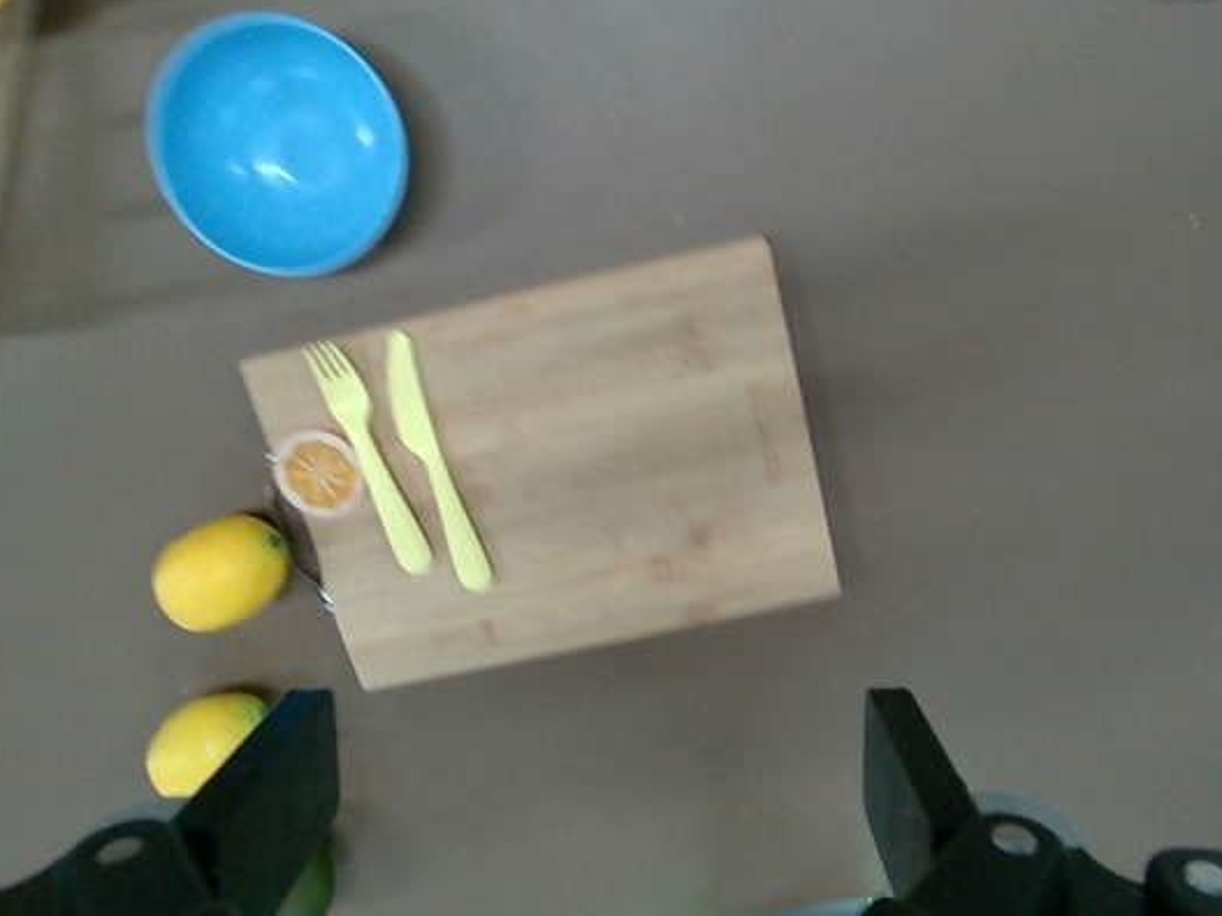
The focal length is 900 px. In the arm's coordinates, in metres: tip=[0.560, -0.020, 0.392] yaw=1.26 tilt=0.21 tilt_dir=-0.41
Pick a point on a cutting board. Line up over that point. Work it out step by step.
Cutting board: pixel (617, 406)
Where the gripper would land: (653, 285)
Gap right in the picture ≈ -0.023 m
Gap up in the picture ≈ -0.075 m
Picture right, in the arm's axes = (cos(yaw), sin(yaw)) = (cos(1.26), sin(1.26)) = (0.306, 0.952)
Picture up, in the arm's axes = (-sin(yaw), cos(yaw)) = (-0.952, 0.306)
Move = gap right * picture right + gap up * picture up = -0.023 * (0.306, 0.952) + (-0.075) * (-0.952, 0.306) = (0.064, -0.045) m
Target = tip + move = (0.560, -0.020) + (0.064, -0.045) = (0.624, -0.065) m
Length of the move = sqrt(0.064^2 + (-0.045)^2) = 0.078 m
Lined up before moving (within 0.02 m)? 0.078 >= 0.02, so no
